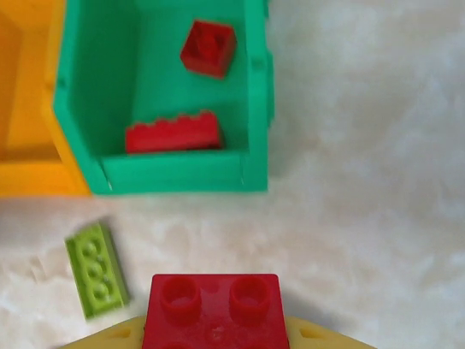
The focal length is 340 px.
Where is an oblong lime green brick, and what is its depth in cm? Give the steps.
Location: (96, 268)
Edges: (83, 227), (109, 312)
Apparent size = sqrt((109 - 83)^2 + (312 - 227)^2) = 89 px
Physical size: about 6.5 cm
Distance = focal length * physical size / apparent size = 340 * 6.5 / 89 = 24.8 cm
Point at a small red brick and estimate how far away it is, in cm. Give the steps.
Location: (208, 48)
Edges: (185, 39), (233, 55)
Apparent size = sqrt((233 - 185)^2 + (55 - 39)^2) = 51 px
Physical size: about 3.7 cm
Distance = focal length * physical size / apparent size = 340 * 3.7 / 51 = 24.7 cm
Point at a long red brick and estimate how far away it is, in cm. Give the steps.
Location: (172, 134)
Edges: (125, 136), (219, 129)
Apparent size = sqrt((219 - 125)^2 + (136 - 129)^2) = 94 px
Physical size: about 6.5 cm
Distance = focal length * physical size / apparent size = 340 * 6.5 / 94 = 23.5 cm
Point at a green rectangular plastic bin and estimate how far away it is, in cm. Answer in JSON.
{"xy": [255, 103], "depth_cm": 17.2}
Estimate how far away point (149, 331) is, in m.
0.077
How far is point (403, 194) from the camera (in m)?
0.216
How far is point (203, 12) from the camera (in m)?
0.270
